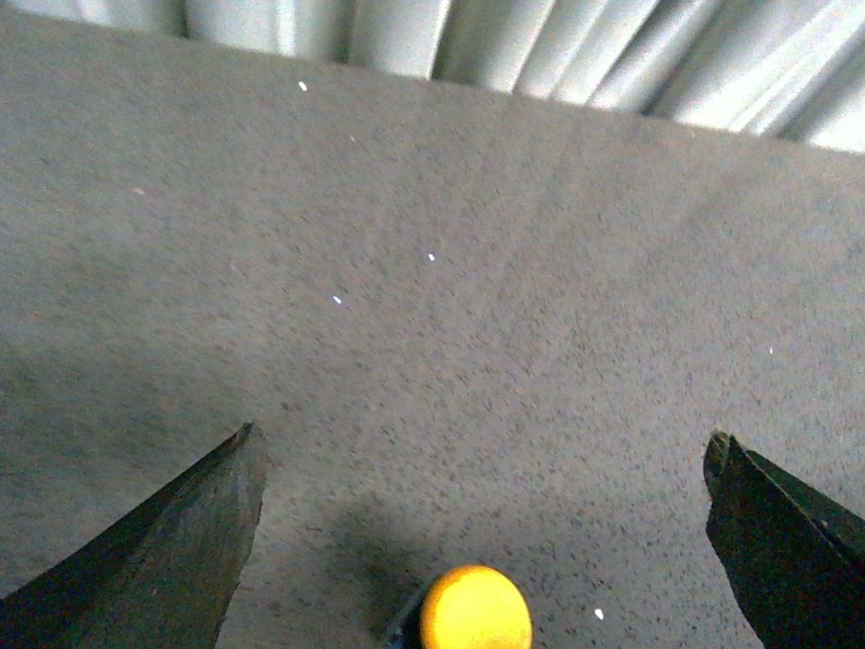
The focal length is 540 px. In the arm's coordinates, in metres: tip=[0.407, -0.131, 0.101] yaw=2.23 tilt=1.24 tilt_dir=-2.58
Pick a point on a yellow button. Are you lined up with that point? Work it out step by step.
Yellow button: at (476, 609)
Spot straight below the gripper: (333, 628)
Offset right in the image ≈ 0.035 m
Offset up in the image ≈ -0.006 m, after correcting for the viewing angle (in raw pixels, the point is above the landing spot)
Image right, in the arm's axes = (cos(yaw), sin(yaw)) = (cos(2.23), sin(2.23)) = (-0.612, 0.790)
Image up, in the arm's axes = (-sin(yaw), cos(yaw)) = (-0.790, -0.612)
Move = offset right × image right + offset up × image up = 0.035 × (-0.612, 0.790) + (-0.006) × (-0.790, -0.612) = (-0.017, 0.031) m
Goal = tip + move = (0.407, -0.131) + (-0.017, 0.031) = (0.390, -0.100) m
Distance to move = √((-0.017)² + 0.031²) = 0.035 m
Lined up (within 0.02 m)? 0.035 ≥ 0.02, so no
